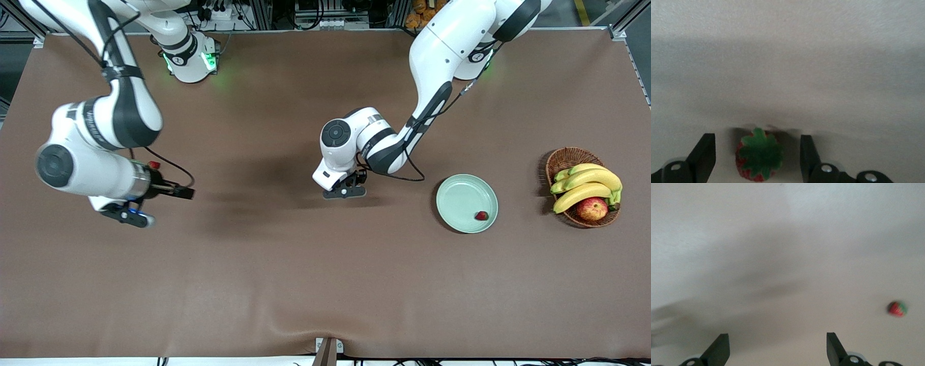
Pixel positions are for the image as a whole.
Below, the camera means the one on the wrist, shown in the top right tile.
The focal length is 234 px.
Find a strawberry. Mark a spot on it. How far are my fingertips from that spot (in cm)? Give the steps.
Where the fingertips would meet: pixel (757, 154), depth ≈ 16.4 cm
Strawberry: pixel (758, 156), depth ≈ 14.9 cm
Forward = object depth − fingertip depth = 14.9 − 16.4 = -1.5 cm
Right of the fingertips ≈ 0.2 cm
Down from the fingertips ≈ -0.5 cm
Total distance = √(forward² + right² + down²) = √((-1.5)² + 0.2² + (-0.5)²) = 1.6 cm
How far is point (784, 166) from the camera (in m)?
0.164
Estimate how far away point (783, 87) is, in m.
0.157
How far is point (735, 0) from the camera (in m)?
0.152
